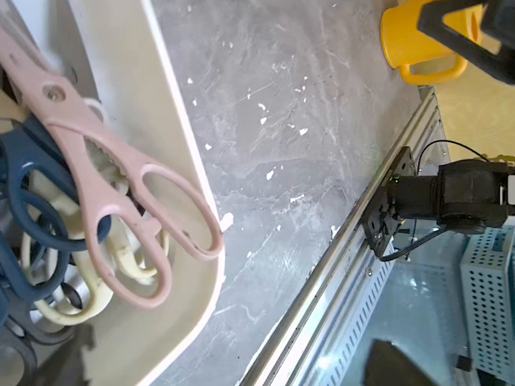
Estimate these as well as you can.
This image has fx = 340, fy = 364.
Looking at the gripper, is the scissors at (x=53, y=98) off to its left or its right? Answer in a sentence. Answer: With the gripper as reference, the scissors at (x=53, y=98) sits to the left.
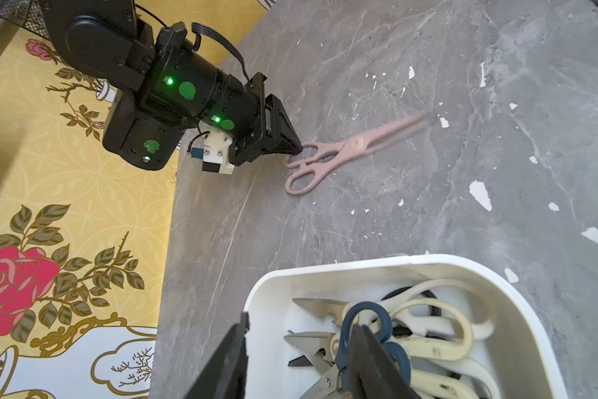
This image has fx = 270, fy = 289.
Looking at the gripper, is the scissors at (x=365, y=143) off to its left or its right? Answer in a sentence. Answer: With the gripper as reference, the scissors at (x=365, y=143) sits to the right.
